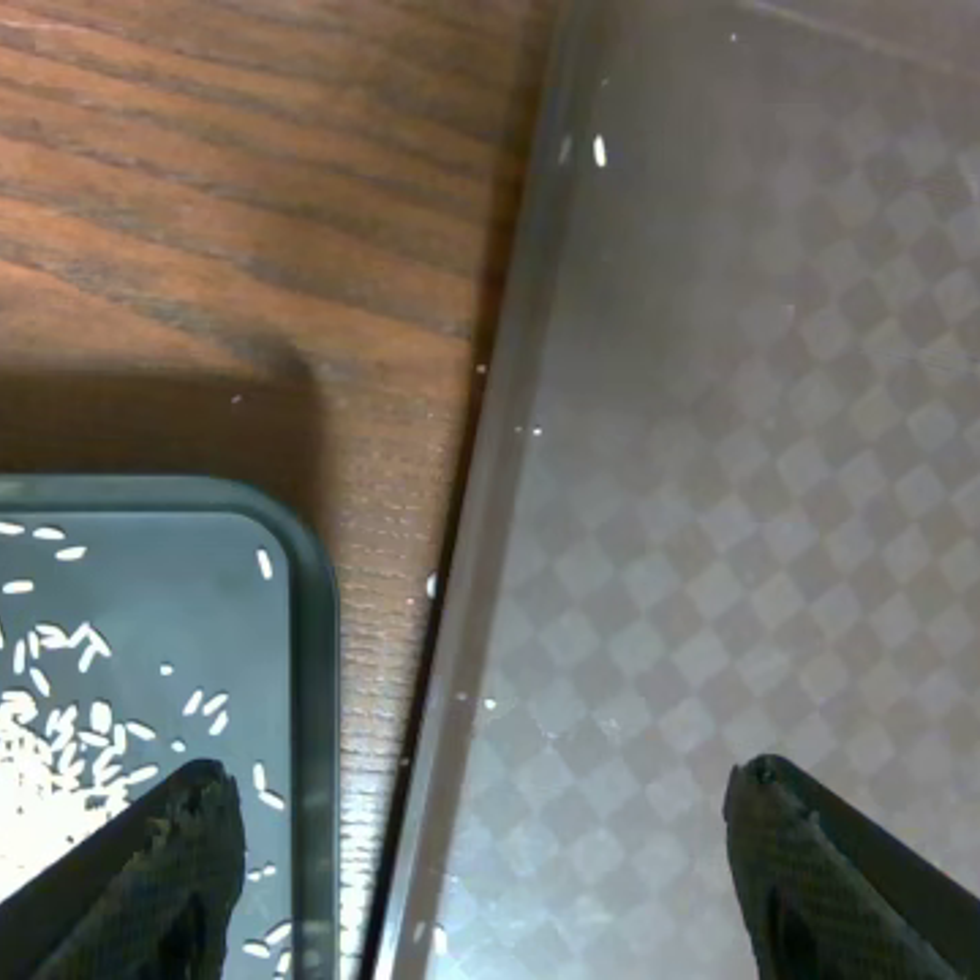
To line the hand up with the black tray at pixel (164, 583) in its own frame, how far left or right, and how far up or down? left 7.1 centimetres / down 3.5 centimetres
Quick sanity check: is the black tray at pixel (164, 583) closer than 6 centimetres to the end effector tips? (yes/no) no
